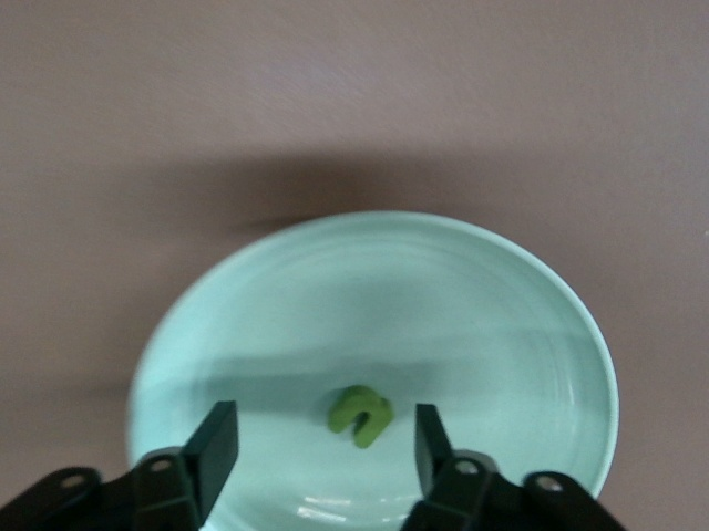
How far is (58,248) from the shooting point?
0.574 ft

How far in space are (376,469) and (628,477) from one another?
128 mm

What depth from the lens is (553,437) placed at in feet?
0.633

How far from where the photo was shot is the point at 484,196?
0.574ft

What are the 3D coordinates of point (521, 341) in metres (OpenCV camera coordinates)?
(0.071, 0.032, 0.186)

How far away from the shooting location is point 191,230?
0.175 m

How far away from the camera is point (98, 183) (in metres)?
0.169

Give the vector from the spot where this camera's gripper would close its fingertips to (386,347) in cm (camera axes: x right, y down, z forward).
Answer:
(2.3, -2.4, 2.4)

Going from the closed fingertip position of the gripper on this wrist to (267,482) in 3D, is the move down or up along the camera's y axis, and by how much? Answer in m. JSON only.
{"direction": "down", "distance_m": 0.042}

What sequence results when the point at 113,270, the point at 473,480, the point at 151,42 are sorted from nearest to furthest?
the point at 473,480 < the point at 151,42 < the point at 113,270

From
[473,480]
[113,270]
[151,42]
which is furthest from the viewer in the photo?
[113,270]

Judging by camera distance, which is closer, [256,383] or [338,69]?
[338,69]

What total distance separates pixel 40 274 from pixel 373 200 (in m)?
0.143

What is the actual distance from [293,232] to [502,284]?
0.087 m

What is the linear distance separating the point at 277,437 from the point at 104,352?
0.281 feet

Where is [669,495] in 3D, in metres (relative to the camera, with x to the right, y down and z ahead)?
(0.159, 0.116, 0.217)

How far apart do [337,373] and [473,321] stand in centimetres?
6.4

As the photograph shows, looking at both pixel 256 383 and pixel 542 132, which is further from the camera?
pixel 256 383

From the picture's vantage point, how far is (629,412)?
0.204 meters

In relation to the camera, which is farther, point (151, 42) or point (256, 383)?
point (256, 383)

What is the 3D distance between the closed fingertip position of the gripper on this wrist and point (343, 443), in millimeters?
42

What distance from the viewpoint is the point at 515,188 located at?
175mm

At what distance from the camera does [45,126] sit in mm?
163

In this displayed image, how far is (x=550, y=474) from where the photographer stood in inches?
4.15

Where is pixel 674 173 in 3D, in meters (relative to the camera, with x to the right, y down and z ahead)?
(0.131, -0.039, 0.175)

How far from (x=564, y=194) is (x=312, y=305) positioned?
114 millimetres

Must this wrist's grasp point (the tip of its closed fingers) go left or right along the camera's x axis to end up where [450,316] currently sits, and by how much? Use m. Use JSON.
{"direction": "right", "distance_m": 0.051}
